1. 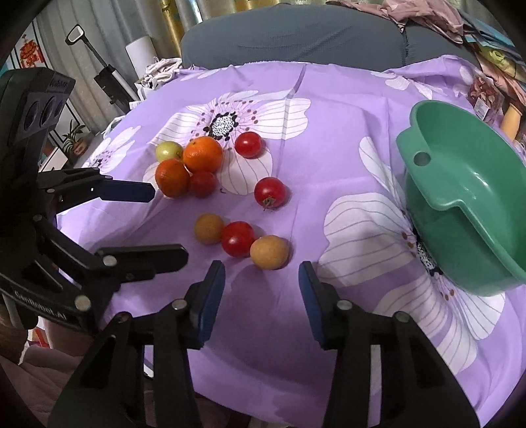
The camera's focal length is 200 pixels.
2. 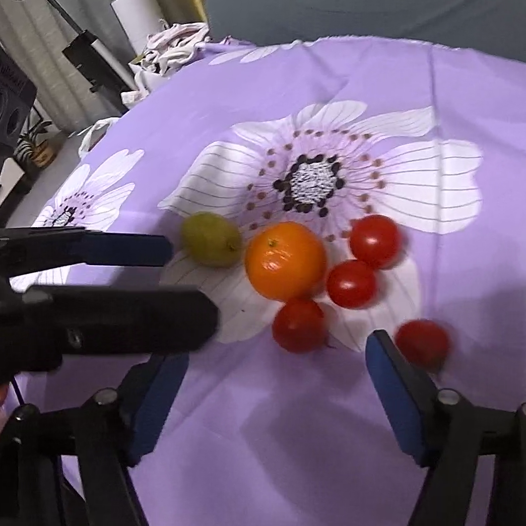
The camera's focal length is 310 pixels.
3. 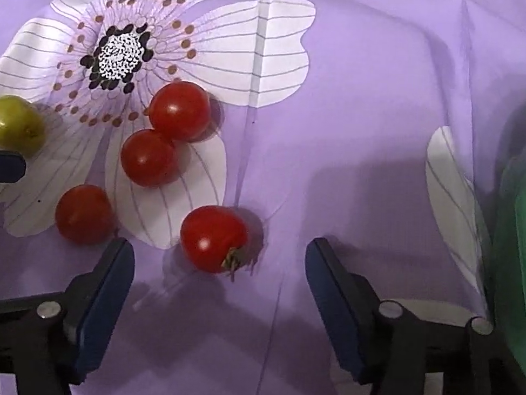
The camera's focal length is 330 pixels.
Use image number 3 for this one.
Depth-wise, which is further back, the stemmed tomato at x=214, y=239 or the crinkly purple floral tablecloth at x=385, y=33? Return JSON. {"answer": "crinkly purple floral tablecloth"}
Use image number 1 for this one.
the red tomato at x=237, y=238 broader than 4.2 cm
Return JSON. {"answer": false}
